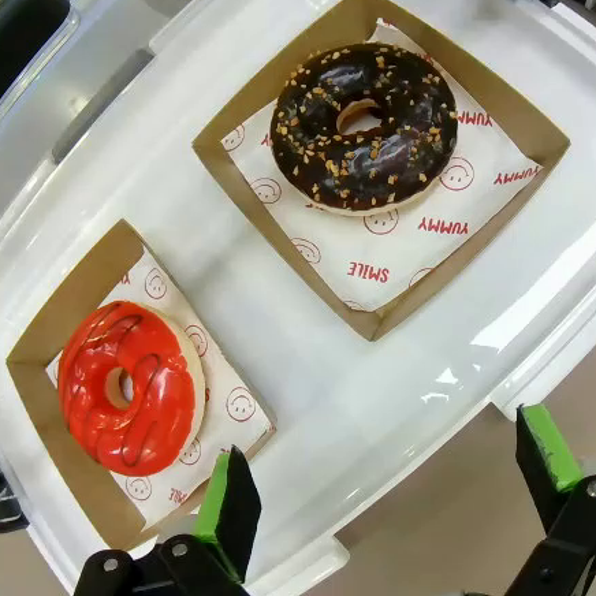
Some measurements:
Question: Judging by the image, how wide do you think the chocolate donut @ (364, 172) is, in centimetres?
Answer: 9.0

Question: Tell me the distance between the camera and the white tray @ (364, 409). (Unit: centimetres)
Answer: 23.6

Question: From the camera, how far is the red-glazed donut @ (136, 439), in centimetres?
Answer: 23.3

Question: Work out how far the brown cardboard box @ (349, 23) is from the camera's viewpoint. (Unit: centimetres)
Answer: 24.7

